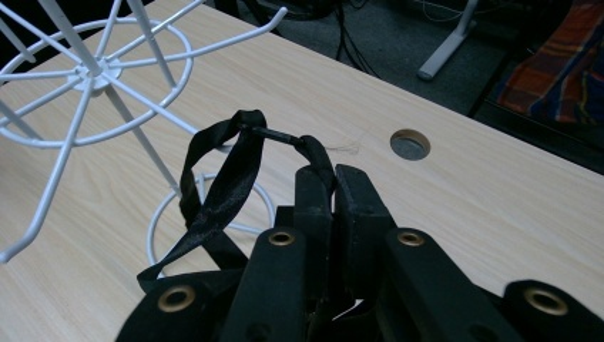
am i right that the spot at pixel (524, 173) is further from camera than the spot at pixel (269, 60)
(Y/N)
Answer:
N
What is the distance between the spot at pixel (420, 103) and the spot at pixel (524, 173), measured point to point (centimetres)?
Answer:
roughly 15.3 cm
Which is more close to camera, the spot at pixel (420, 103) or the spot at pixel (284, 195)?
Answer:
the spot at pixel (284, 195)
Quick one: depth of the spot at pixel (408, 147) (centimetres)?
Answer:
roughly 39.5 cm
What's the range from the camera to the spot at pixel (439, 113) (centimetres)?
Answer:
roughly 41.8 cm
